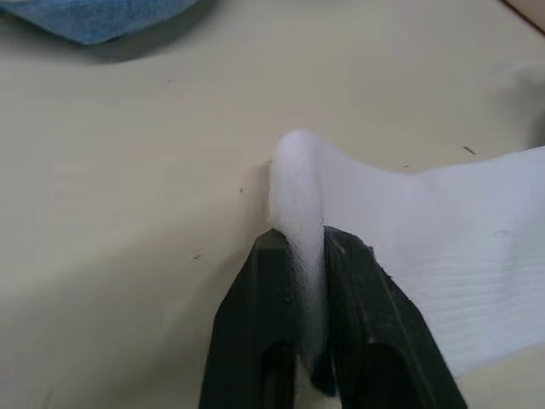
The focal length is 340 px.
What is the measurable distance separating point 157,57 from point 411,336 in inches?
5.94

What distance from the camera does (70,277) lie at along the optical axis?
0.328 ft

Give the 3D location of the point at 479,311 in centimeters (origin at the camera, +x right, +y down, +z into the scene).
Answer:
(6.3, 3.2, 10.2)

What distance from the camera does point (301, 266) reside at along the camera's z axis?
78mm

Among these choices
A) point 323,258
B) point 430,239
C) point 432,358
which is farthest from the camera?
point 430,239

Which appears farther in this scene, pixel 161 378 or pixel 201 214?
pixel 201 214

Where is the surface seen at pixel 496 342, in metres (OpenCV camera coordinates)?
(0.067, 0.041, 0.101)

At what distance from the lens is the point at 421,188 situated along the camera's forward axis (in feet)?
0.410

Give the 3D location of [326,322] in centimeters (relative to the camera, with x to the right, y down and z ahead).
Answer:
(1.2, 2.6, 7.5)

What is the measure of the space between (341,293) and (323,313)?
0.42 inches

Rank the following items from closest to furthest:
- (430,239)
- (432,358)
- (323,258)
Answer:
(432,358)
(323,258)
(430,239)

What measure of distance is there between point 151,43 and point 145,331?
0.418 feet

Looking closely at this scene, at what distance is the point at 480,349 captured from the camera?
0.322ft

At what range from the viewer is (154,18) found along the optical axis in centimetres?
14.0

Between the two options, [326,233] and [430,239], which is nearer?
[326,233]

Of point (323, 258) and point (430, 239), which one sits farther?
point (430, 239)

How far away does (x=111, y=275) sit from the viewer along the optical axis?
0.337 feet

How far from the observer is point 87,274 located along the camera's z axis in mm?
101

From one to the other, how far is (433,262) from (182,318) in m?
0.079

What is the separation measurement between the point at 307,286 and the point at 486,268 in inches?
2.73

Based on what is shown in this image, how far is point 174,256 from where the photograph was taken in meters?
0.109

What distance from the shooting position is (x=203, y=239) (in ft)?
0.374
